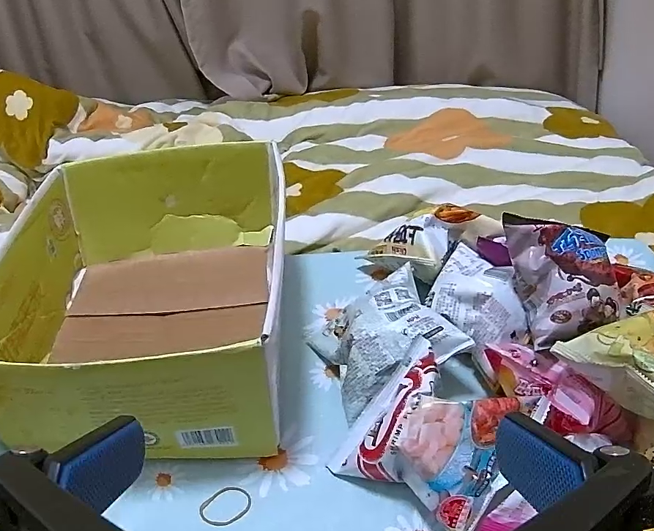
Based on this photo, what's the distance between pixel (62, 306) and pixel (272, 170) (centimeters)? Around 26.4 cm
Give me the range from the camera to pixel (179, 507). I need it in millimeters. Around 365 mm
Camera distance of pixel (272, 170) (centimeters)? Around 56.9 cm
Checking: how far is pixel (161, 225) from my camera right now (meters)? Around 0.596 m
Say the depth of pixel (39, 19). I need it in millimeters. Around 1395 mm
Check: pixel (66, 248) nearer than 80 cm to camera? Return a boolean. True
